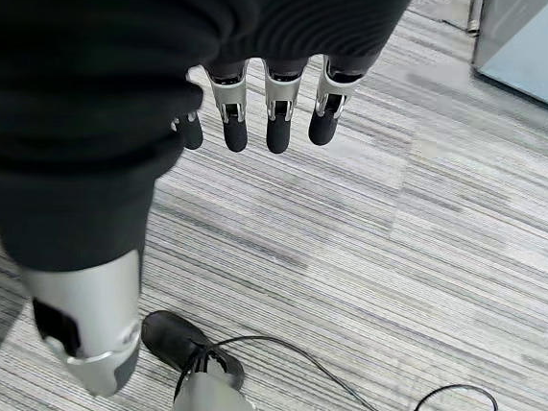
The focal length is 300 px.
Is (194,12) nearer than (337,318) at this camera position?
Yes

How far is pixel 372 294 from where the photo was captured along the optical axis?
22.00 inches

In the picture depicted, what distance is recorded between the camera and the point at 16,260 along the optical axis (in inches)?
2.24

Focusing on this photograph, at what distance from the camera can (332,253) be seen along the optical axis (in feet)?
1.881

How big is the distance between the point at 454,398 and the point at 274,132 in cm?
57.9

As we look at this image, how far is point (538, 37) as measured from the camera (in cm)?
64.1

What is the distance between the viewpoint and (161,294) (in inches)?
19.75

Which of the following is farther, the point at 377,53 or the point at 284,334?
the point at 284,334

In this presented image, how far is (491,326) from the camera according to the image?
22.42 inches

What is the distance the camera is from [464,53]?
810 mm

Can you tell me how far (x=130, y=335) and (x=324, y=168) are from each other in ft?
1.910

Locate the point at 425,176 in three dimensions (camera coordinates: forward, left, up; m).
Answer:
(0.666, -0.318, 0.061)

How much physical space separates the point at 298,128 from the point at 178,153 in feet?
2.014

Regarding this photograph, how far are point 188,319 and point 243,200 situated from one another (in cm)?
23.6

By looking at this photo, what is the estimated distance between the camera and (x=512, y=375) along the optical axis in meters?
0.543

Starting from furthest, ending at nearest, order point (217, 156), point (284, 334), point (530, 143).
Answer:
point (530, 143), point (217, 156), point (284, 334)

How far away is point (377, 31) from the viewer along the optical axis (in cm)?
8.5

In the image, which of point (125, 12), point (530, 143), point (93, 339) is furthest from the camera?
point (530, 143)

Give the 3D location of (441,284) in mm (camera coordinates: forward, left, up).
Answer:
(585, -313, -149)

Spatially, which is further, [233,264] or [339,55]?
[233,264]

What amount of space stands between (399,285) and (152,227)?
468mm

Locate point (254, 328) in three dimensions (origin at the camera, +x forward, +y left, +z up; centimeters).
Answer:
(50.7, 3.3, -21.1)

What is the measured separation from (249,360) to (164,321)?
154mm
